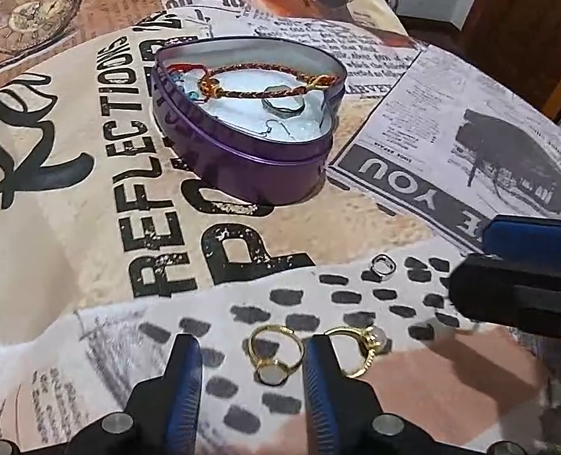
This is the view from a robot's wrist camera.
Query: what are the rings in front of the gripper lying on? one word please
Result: cloth
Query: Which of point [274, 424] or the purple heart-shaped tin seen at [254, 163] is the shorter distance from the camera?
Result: point [274, 424]
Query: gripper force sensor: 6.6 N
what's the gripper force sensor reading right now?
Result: 6.6 N
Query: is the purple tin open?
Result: yes, the tin is open.
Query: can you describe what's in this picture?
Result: a gripper is held over a cloth printed with newspaper-style text, with a few rings lying on it and an open purple tin of jewelry behind them.
